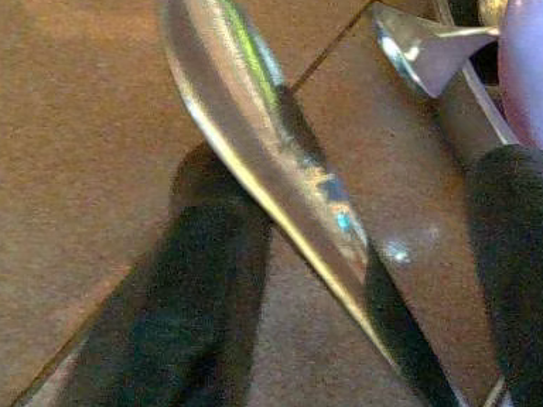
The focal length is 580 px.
How far from the camera would you say the spot at x=248, y=208 is? About 0.085 m
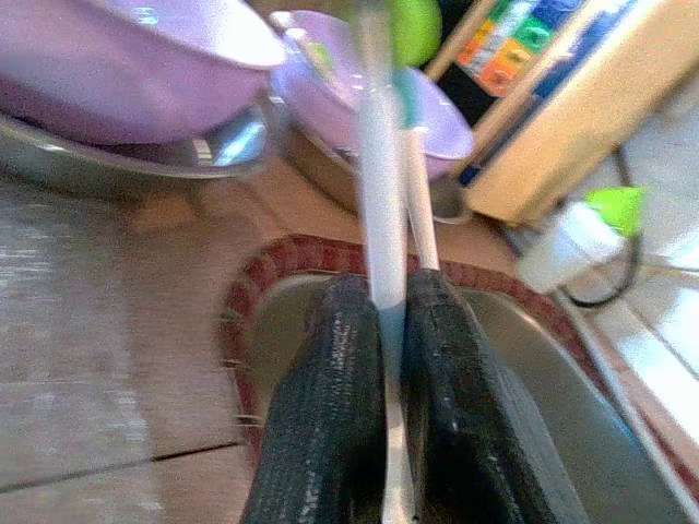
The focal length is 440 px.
How far from the camera would you say the spot at x=684, y=215 is? About 0.398 m
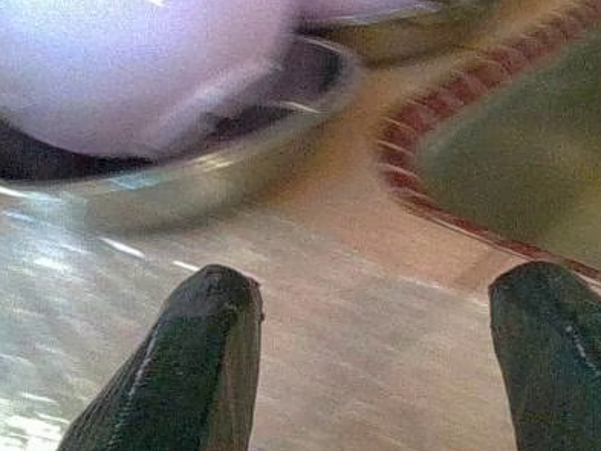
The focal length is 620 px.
How far from the camera would you say the spot at x=100, y=38 is? About 0.204 m
